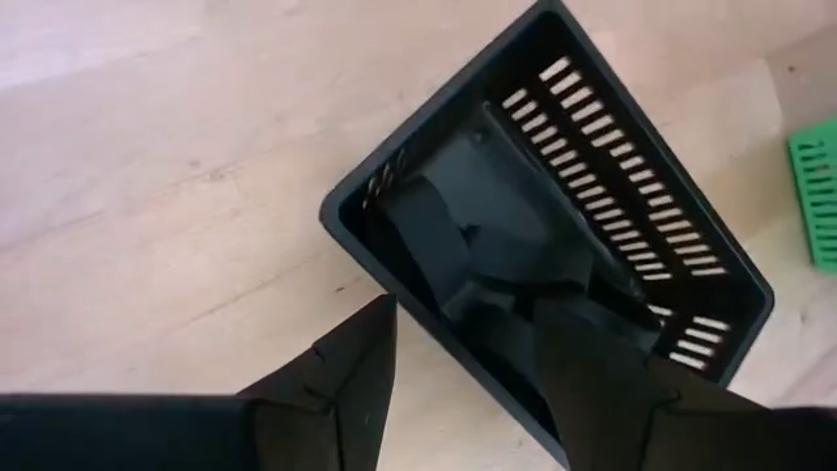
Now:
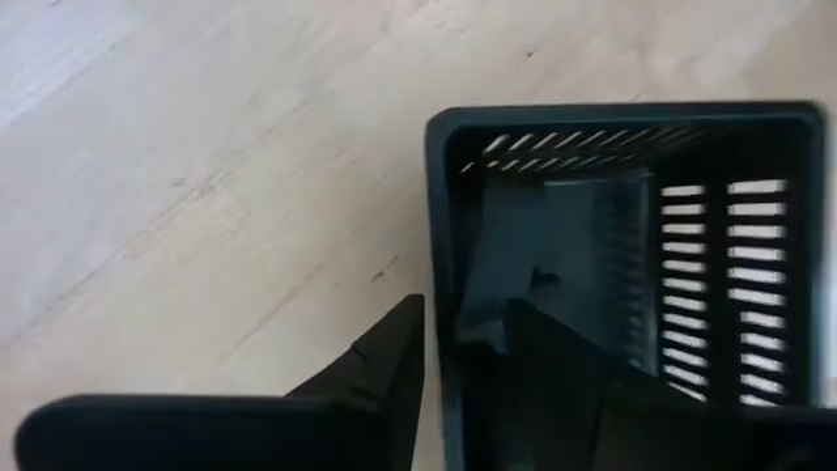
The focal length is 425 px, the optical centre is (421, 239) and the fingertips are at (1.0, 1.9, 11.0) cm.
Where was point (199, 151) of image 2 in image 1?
[221, 145]
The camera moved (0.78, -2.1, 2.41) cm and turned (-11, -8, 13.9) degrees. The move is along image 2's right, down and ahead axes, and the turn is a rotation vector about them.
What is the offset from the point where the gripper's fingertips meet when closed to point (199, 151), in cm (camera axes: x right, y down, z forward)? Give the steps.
Same point in image 1: (221, 145)
Lens distortion: small
Corrected for the turn = (221, 145) rotated by (11, 8, -13.9) degrees = (255, 108)
Parallax in x = 255 - 199 = 56 px
Pixels from centre = 255 - 421 = -166 px
Depth = (focal length * move right - pixels from centre * move ahead) / parallax = (425 * 0.78 - (-166) * 2.41) / 56 = (331.5 - (-400.06)) / 56 = 731.56 / 56 = 13.1 cm
Right of the camera = (x - centre x) * depth / focal length = (199 - 421) * 13.1 / 425 = -6.8 cm
Down from the camera = (y - centre y) * depth / focal length = (151 - 239) * 13.1 / 425 = -2.7 cm
From the fingertips = (right, down, depth) - fingertips = (-6.8, -2.7, 13.1) - (1.0, 1.9, 11.0) = (-7.8, -4.6, 2.1) cm
Would the fingertips close on that exact spot? no
